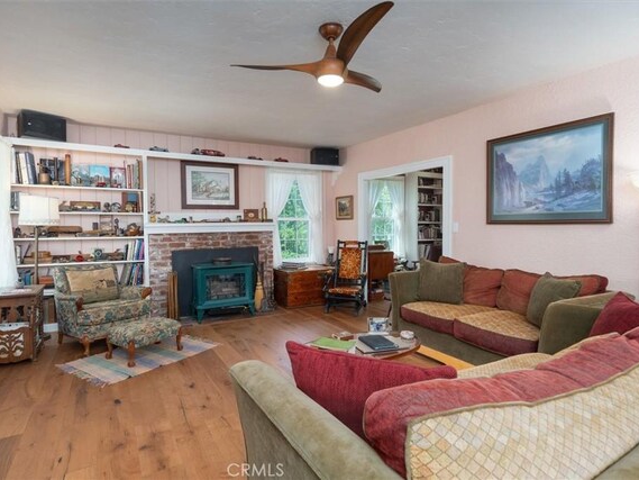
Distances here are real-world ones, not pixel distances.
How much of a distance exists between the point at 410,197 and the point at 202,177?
4.04 m

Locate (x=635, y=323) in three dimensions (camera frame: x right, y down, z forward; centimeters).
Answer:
(153, 40, 184)

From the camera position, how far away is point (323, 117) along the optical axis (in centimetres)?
438

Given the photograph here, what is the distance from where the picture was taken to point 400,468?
0.71m

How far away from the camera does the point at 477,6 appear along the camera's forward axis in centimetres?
218

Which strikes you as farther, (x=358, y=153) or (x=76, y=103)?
(x=358, y=153)

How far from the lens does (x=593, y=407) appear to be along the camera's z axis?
86 cm

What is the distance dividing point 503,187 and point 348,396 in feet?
11.7

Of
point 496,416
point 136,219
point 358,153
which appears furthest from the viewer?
point 358,153

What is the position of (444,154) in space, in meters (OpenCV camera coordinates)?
(1.51, -1.04, 4.50)

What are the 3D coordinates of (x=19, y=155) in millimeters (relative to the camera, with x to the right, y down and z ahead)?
(-3411, -958, 3967)

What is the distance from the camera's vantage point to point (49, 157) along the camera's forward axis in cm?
430

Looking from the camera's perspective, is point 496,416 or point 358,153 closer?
point 496,416

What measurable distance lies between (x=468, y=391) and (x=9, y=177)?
4993mm

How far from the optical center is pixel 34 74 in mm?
2942

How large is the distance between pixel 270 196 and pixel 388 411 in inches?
210

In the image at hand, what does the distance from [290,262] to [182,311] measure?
190cm

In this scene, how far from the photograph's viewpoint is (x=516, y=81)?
338 cm

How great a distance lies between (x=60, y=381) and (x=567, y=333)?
12.2ft

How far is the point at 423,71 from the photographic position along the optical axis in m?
3.09

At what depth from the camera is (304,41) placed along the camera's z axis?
2.52 meters

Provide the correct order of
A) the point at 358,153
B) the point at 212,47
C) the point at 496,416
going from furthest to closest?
the point at 358,153, the point at 212,47, the point at 496,416

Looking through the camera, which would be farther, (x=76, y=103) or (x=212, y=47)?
(x=76, y=103)
